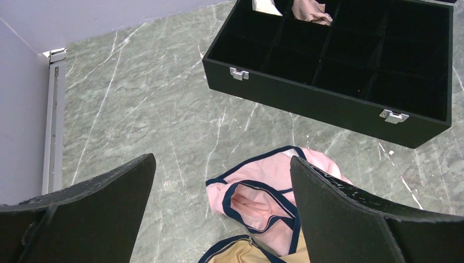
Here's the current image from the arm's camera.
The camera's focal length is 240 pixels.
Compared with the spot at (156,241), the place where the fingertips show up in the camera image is higher.
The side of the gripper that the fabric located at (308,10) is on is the right.
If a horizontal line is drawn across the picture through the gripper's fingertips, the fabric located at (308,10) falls above it.
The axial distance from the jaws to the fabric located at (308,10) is 37.4 cm.
